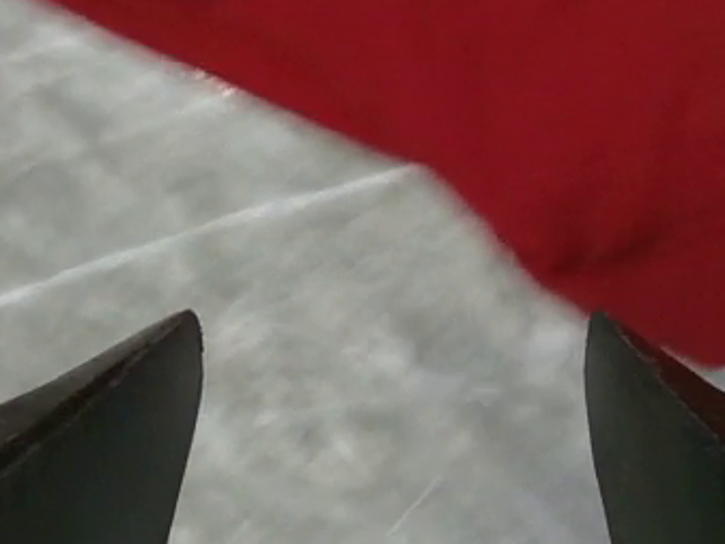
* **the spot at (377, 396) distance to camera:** 11.8 inches.
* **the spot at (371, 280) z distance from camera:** 11.4 inches.
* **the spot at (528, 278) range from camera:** 10.9 inches.
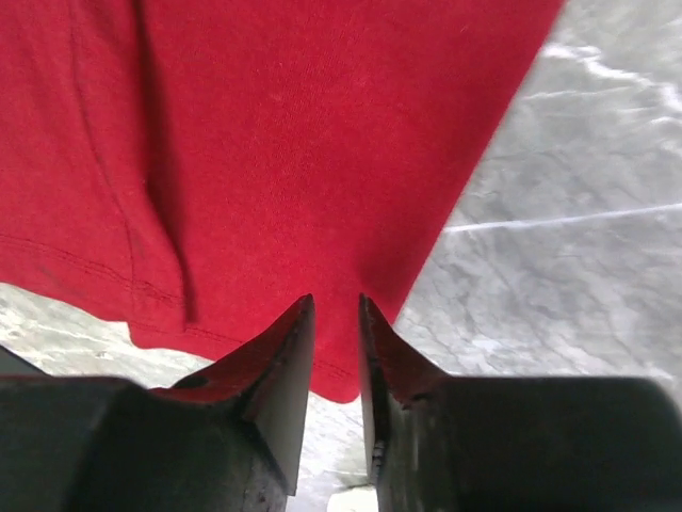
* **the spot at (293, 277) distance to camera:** 7.3 inches.
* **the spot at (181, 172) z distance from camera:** 6.4 inches.
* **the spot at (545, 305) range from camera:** 6.9 inches.
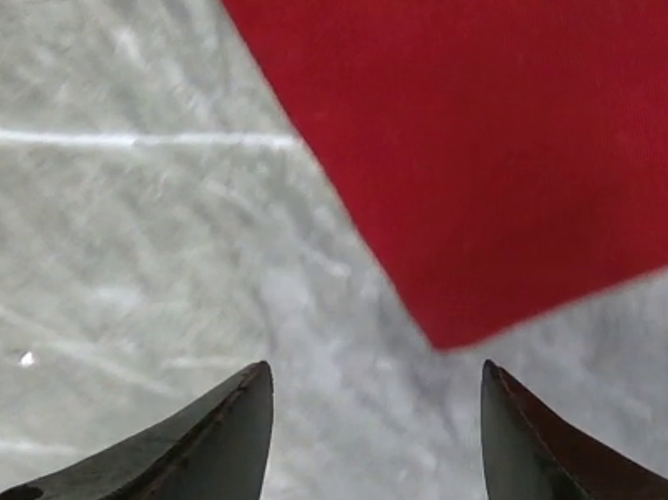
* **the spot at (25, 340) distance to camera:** 8.8 inches.
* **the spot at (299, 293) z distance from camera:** 7.7 inches.
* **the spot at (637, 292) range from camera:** 6.8 inches.
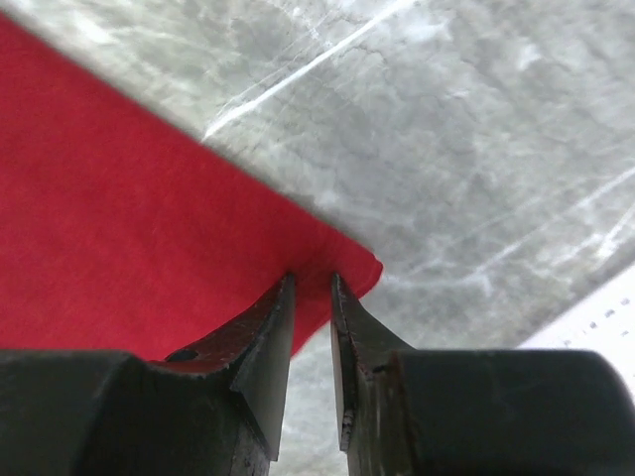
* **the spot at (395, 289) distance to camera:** 6.8 inches.
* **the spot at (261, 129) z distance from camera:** 4.6 inches.
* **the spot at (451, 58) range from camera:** 4.7 inches.
